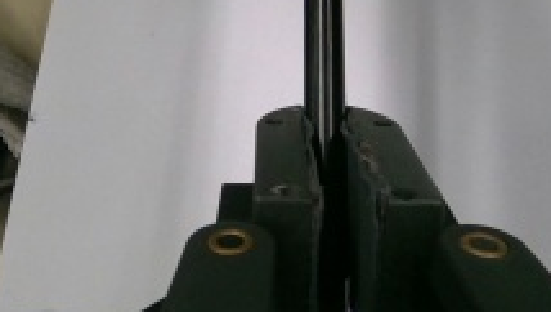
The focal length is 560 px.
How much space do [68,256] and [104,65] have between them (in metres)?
0.076

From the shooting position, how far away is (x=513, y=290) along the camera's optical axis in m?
0.063

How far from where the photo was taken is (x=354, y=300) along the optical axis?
0.281ft

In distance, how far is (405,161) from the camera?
0.084 m

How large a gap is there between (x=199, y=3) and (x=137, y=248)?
10.3cm

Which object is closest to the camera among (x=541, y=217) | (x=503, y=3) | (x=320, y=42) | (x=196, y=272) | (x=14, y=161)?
(x=196, y=272)

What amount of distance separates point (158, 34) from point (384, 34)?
0.307 ft

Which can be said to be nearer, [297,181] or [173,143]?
[297,181]

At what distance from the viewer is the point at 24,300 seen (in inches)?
8.05

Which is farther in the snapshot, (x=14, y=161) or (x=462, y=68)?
(x=14, y=161)

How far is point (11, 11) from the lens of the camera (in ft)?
1.132

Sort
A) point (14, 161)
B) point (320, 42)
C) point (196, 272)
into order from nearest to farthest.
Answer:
point (196, 272) < point (320, 42) < point (14, 161)

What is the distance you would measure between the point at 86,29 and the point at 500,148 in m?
0.173

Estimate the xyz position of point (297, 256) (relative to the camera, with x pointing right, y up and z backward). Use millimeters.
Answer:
(3, -13, -77)

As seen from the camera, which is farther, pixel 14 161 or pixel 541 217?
pixel 14 161

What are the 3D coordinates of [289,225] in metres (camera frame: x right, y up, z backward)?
(0.002, -0.009, -0.075)

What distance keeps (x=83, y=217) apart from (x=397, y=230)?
6.46 inches

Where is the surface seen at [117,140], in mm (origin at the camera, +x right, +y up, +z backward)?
(-62, 6, -219)

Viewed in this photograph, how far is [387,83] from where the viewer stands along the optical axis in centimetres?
22.1

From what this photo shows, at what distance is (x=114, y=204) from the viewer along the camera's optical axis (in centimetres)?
21.2

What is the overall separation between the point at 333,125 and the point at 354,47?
0.458ft

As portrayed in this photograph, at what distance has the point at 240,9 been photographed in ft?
0.759

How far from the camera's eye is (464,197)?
0.209 metres
